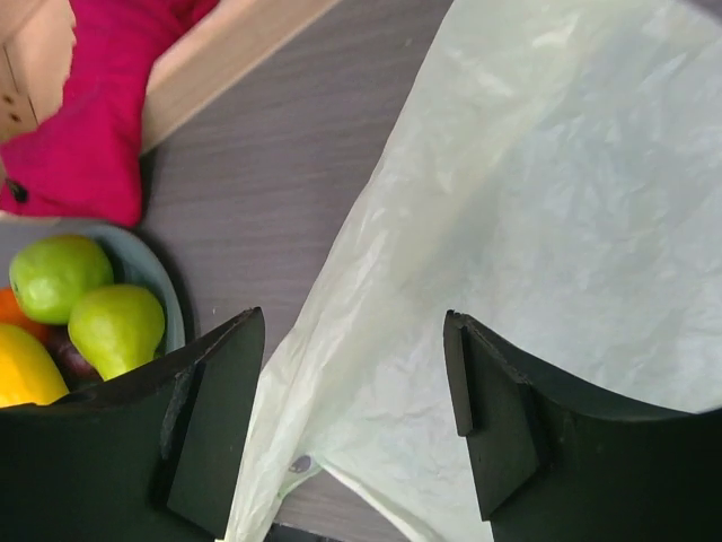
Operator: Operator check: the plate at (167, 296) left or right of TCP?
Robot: left
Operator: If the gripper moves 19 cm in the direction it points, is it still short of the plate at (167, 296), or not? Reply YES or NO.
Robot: NO
